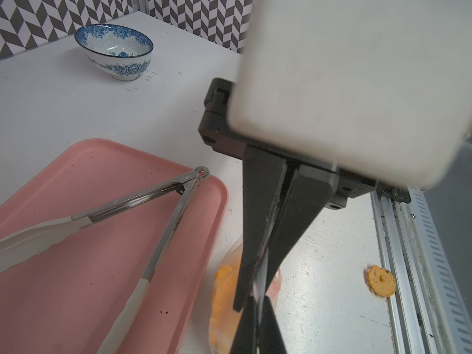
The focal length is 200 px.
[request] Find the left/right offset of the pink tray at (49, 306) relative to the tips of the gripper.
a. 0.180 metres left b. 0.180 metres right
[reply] a
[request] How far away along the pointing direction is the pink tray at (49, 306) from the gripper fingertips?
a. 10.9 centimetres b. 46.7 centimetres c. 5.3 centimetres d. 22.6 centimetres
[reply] c
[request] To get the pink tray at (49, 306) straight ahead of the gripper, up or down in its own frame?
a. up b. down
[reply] b
